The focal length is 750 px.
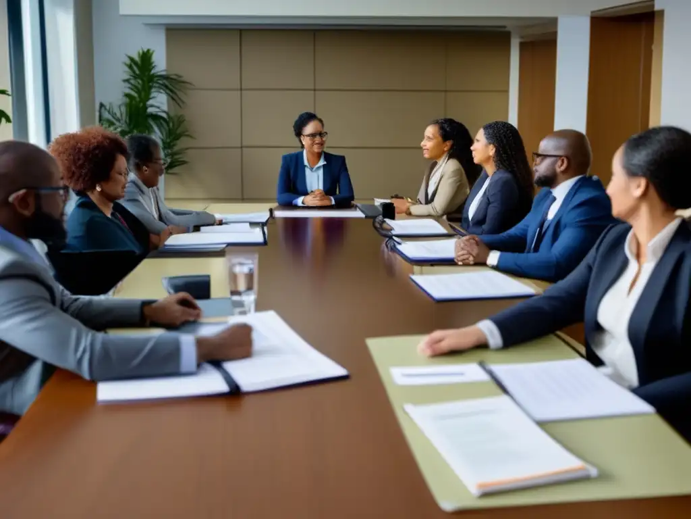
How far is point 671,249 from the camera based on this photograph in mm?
1700

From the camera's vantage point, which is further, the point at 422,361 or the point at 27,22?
the point at 27,22

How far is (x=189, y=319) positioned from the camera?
1.79m

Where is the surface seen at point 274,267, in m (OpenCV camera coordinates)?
(-0.24, 0.03, 2.55)

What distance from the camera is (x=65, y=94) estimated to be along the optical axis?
6590 millimetres

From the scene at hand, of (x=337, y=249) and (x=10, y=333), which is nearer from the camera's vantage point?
(x=10, y=333)

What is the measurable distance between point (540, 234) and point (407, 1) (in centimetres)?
412

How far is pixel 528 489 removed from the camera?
100 cm

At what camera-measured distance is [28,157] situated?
1589 mm

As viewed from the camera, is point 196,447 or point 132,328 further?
point 132,328

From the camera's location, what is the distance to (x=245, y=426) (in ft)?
3.97

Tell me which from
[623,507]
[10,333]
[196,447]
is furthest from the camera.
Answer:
[10,333]

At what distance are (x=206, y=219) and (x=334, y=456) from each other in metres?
2.81

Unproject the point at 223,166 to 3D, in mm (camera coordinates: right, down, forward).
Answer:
(-1256, -957, 7711)

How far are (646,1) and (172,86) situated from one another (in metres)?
4.38

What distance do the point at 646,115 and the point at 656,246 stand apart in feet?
17.7

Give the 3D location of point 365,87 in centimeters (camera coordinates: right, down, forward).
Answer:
(20, -175, 764)

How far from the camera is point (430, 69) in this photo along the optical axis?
25.1 feet

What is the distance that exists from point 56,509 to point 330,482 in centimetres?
36

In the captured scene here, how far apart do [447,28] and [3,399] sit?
664 cm

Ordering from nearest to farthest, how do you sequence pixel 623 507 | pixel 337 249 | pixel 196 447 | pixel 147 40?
1. pixel 623 507
2. pixel 196 447
3. pixel 337 249
4. pixel 147 40

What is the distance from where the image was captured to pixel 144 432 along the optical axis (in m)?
1.19

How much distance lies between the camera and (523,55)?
768cm
